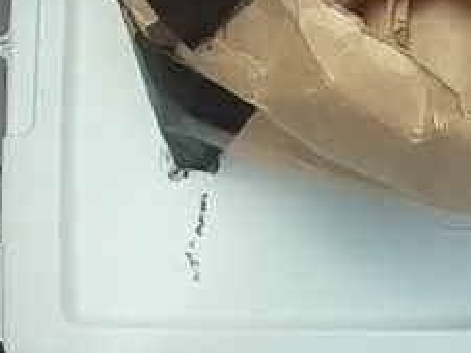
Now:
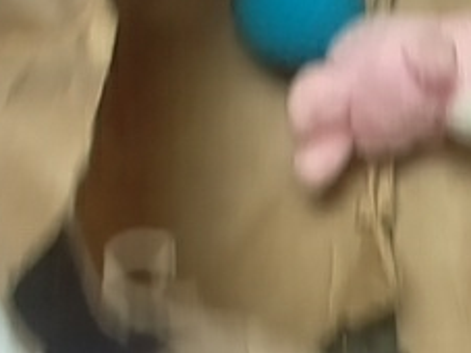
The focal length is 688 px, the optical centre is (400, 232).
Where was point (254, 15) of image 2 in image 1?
out of view
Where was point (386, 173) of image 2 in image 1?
[403, 0]
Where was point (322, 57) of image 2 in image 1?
out of view
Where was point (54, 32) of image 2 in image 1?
out of view
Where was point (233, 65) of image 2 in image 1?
out of view
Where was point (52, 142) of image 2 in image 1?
out of view
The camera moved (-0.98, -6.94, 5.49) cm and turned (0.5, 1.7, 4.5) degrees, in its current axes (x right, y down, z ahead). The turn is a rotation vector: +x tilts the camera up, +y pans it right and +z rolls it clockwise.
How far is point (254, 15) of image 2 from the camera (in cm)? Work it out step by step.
Match in image 1: out of view, so can't triangulate
Depth ~ 20.1 cm
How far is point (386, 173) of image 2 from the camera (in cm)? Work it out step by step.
Match in image 1: (403, 0)
Lens distortion: small
Corrected for the turn = (403, 0) rotated by (-0.5, -1.7, -4.5) degrees = (365, 8)
Disparity in y = 8 - 173 = -165 px
Pixels from centre = 8 - 232 = -224 px
Depth = (focal length * move down - pixels from centre * move ahead) / disparity = (688 * (-6.94) - (-224) * 5.49) / (-165) = (-4774.72 - (-1229.76)) / (-165) = -3544.96 / (-165) = 21.5 cm
